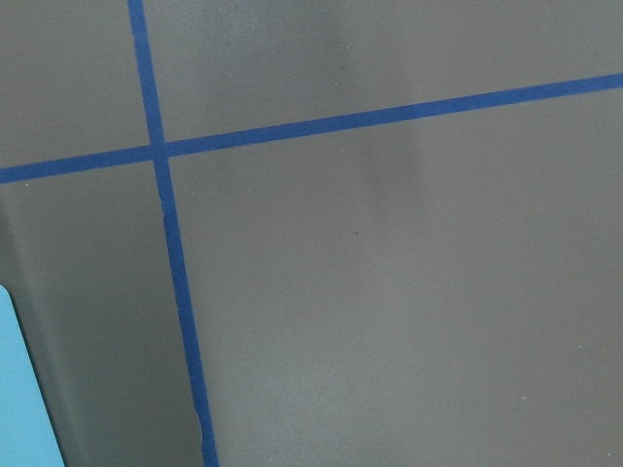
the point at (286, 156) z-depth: 312 mm
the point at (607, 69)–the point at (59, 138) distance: 388 mm
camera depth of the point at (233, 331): 313 mm
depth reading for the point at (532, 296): 324 mm
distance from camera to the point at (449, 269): 320 mm
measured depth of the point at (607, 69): 322 mm
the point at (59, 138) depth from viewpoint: 303 mm
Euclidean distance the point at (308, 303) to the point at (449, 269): 103 mm
